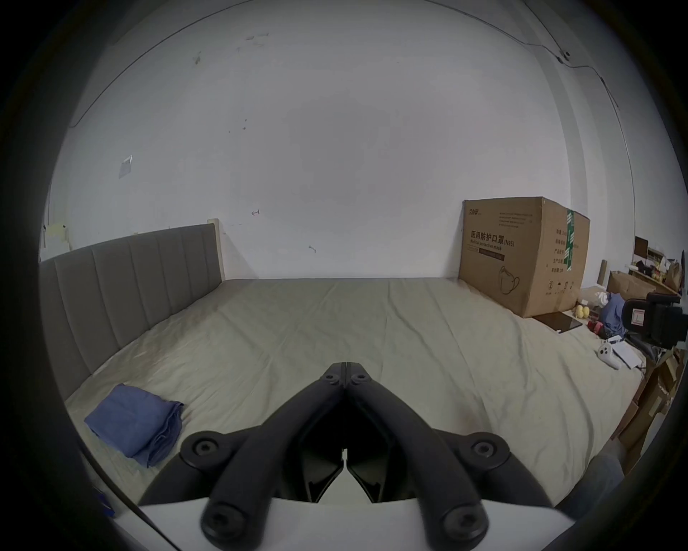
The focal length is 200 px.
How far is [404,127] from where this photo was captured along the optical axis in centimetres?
94.5

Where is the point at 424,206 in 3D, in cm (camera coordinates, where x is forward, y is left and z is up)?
(108.4, -46.9, 40.6)

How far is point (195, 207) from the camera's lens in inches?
40.73

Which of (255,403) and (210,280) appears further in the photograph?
(210,280)

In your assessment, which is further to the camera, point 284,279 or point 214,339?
point 284,279

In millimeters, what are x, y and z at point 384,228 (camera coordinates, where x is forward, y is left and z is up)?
(1119, -227, 271)

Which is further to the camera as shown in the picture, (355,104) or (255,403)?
(355,104)

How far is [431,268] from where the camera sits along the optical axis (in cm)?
119.1

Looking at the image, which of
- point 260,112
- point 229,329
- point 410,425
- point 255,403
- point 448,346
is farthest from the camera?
point 260,112

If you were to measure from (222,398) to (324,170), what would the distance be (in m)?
1.09

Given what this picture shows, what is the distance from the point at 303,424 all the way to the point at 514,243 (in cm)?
100.2

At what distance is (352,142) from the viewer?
976 mm

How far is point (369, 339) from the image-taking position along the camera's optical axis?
56.4cm

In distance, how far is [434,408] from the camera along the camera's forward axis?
313 mm

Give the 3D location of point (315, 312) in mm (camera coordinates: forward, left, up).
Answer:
(727, 105, -134)

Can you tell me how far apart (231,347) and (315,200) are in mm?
856

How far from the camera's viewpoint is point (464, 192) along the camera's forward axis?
1056 mm

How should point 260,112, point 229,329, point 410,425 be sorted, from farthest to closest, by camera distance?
point 260,112 → point 229,329 → point 410,425

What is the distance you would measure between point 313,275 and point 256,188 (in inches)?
24.00

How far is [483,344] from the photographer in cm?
49.3

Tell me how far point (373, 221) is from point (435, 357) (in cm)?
82.9

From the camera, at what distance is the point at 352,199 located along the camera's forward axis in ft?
3.51

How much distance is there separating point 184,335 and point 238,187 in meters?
0.88
